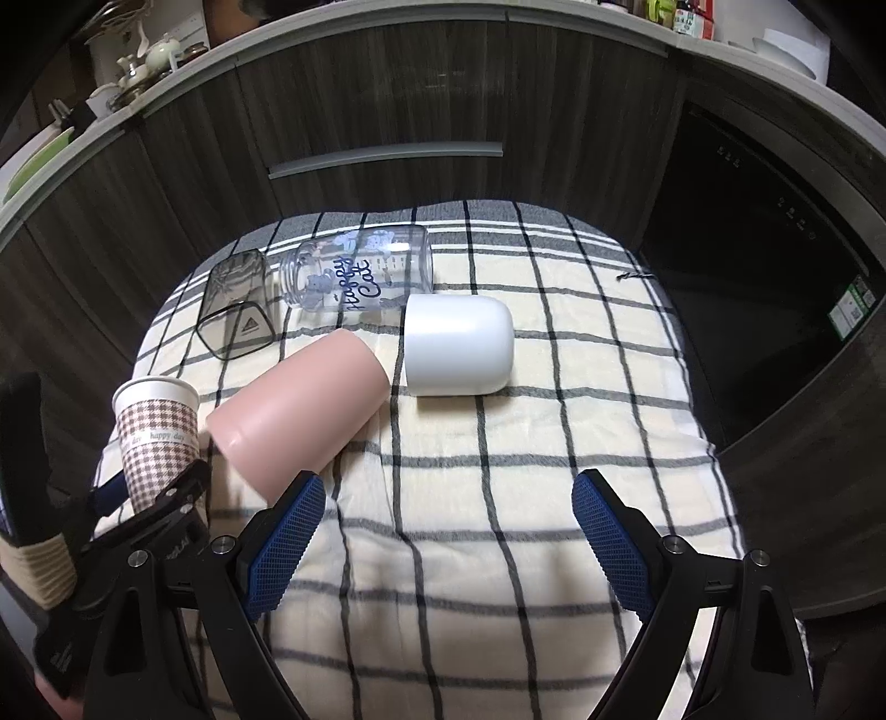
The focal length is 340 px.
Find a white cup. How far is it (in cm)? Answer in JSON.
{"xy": [457, 344], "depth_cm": 19.2}
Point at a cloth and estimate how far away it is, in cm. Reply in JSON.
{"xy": [498, 499], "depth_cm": 19.8}
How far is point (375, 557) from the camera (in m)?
0.180
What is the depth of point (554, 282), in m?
0.296
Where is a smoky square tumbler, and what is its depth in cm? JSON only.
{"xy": [236, 305], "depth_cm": 22.7}
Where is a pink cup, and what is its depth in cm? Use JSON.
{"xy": [303, 405], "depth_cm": 17.2}
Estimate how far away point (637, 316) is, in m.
0.272
